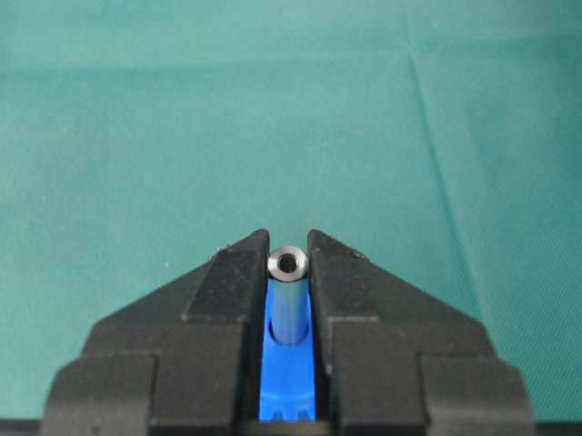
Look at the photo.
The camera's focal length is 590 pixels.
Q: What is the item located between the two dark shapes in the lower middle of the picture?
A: It is a blue cylindrical part with a silver tip that has a dark hole in its centre.
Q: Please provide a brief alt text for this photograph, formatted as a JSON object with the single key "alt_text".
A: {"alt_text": "Dark gripper fingers around a metal-tipped cylindrical part above a blue base on a green surface"}
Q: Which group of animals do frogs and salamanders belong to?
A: Frogs and salamanders are amphibians.
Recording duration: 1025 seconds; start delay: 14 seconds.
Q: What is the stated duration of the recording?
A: The stated duration of the recording is 1025 seconds.
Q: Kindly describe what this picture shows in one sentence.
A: The picture shows two dark gripper fingers on either side of a light blue cylindrical part with a silver, hollow-looking tip, with a bright blue piece beneath it and a green fabric-like surface behind.
Q: Camera-to-shaft at [288, 289] range in millimeters?
A: 147 millimetres
